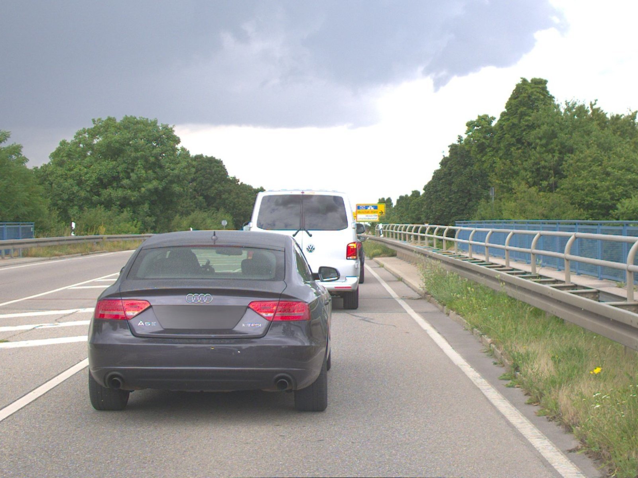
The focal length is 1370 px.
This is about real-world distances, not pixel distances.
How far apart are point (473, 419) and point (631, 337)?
5.34 feet

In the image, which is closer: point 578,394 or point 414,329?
point 578,394

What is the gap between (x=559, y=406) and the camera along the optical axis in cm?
1035

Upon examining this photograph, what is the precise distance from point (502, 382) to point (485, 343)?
390 centimetres

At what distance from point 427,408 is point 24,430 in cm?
324

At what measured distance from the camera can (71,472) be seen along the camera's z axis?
8220 mm

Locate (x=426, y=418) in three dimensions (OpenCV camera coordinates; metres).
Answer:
(0.82, 1.36, 10.42)

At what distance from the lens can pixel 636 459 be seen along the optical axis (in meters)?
7.58

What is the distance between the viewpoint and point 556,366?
12.1m

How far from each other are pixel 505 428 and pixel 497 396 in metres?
1.79

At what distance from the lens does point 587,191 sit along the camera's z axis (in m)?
53.1

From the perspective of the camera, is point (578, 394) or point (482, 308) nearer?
point (578, 394)

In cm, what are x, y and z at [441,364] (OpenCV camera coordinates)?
(127, 130, 1419)

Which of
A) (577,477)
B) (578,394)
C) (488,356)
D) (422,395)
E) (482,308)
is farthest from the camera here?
(482,308)

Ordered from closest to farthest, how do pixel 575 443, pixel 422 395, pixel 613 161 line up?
pixel 575 443 → pixel 422 395 → pixel 613 161

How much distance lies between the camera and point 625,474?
7797 mm

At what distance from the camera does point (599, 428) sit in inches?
325

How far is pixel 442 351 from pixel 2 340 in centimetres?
535

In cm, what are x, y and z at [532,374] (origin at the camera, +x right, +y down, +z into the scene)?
(196, 124, 1254)

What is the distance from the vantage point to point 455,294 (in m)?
21.5

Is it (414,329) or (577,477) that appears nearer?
(577,477)

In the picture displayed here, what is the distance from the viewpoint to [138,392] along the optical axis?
9829 millimetres

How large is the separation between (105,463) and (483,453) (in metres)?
2.43
